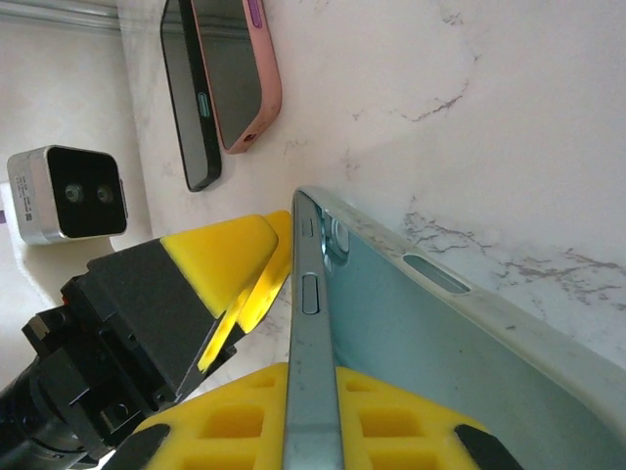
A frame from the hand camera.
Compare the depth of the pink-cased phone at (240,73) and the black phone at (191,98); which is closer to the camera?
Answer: the pink-cased phone
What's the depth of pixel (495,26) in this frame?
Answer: about 3.8 inches
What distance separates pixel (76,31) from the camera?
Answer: about 24.8 inches
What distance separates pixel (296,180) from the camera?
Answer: about 7.6 inches
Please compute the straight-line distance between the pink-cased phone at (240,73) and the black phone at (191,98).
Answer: about 3.9 inches
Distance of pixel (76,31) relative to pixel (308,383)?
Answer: about 30.5 inches
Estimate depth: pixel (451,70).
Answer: about 4.3 inches
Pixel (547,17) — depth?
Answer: about 3.4 inches
